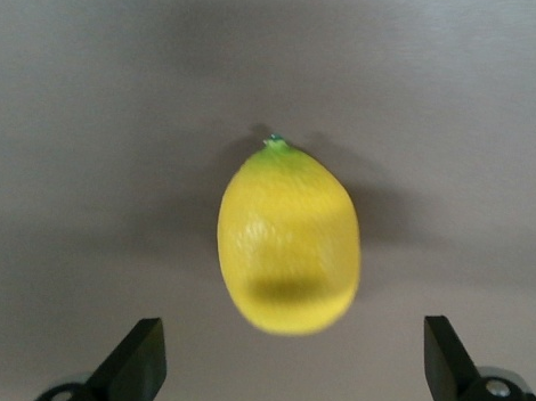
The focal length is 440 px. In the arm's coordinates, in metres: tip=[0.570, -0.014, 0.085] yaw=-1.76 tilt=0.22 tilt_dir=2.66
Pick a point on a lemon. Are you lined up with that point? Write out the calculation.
Lemon: pixel (287, 220)
Spot straight below the gripper: (304, 270)
Offset right in the image ≈ -0.007 m
Offset up in the image ≈ 0.021 m
Image right, in the arm's axes = (cos(yaw), sin(yaw)) = (cos(-1.76), sin(-1.76)) = (-0.188, -0.982)
Image up, in the arm's axes = (-sin(yaw), cos(yaw)) = (0.982, -0.188)
Move = offset right × image right + offset up × image up = -0.007 × (-0.188, -0.982) + 0.021 × (0.982, -0.188) = (0.022, 0.003) m
Goal = tip + move = (0.570, -0.014) + (0.022, 0.003) = (0.592, -0.011) m
Length of the move = √(0.022² + 0.003²) = 0.022 m
Lined up (within 0.02 m)? 0.022 ≥ 0.02, so no
